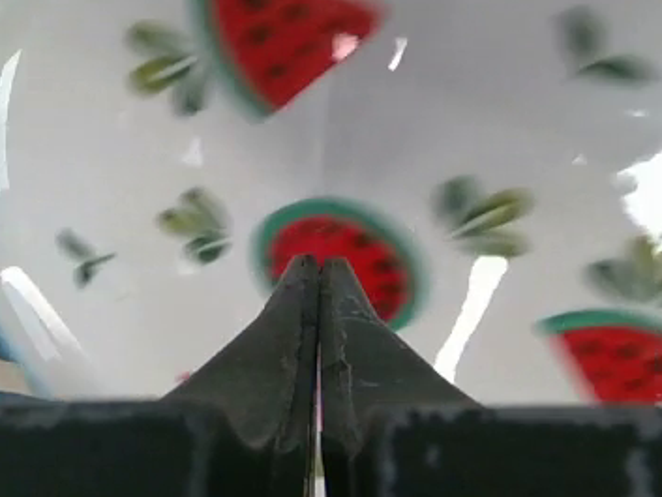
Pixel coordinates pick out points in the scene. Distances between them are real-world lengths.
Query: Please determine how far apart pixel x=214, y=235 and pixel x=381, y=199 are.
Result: ~4.1 cm
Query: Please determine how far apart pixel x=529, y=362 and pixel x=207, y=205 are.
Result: ~7.9 cm
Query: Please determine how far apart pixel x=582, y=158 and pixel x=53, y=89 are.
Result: ~10.8 cm
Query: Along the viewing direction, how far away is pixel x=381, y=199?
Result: ~14.6 cm
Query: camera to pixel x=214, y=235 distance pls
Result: ~16.5 cm
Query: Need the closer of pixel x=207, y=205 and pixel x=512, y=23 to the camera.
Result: pixel x=512, y=23
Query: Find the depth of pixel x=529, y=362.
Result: ~16.3 cm
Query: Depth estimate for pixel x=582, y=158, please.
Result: ~13.4 cm
